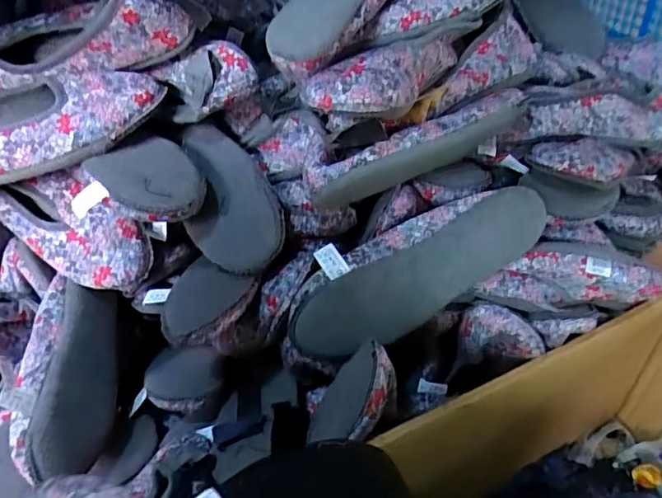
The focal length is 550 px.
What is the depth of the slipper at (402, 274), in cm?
51.9
